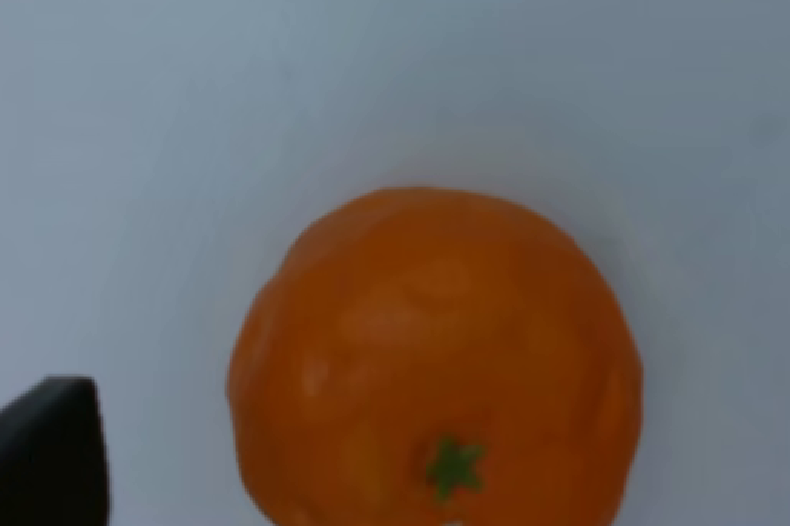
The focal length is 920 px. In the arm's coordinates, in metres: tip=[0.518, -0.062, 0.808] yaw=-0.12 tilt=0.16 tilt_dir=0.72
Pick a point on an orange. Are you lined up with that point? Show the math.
Orange: pixel (434, 358)
Going straight down, the gripper lands at: (443, 362)
Error right in the image: about -0.001 m
Error up in the image: about 0.000 m
Image right, in the arm's axes = (cos(yaw), sin(yaw)) = (cos(-0.12), sin(-0.12)) = (0.993, -0.120)
Image up, in the arm's axes = (-sin(yaw), cos(yaw)) = (0.120, 0.993)
Move = error right * image right + error up * image up = -0.001 * (0.993, -0.120) + 0.000 * (0.120, 0.993) = (-0.001, 0.000) m
New position = tip + move = (0.518, -0.062) + (-0.001, 0.000) = (0.517, -0.062) m
Length of the move = sqrt((-0.001)^2 + 0.000^2) = 0.001 m
Lined up (within 0.02 m)? 0.001 < 0.02, so yes
